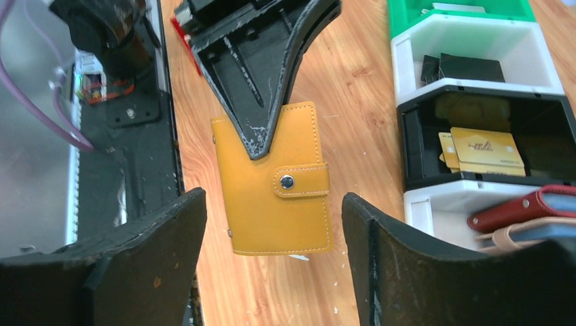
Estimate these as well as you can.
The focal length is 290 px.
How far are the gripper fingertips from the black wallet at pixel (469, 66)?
42.0 centimeters
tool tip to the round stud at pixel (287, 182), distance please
4.8 centimeters
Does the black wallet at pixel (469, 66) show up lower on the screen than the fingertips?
no
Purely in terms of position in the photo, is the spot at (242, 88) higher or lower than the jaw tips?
higher
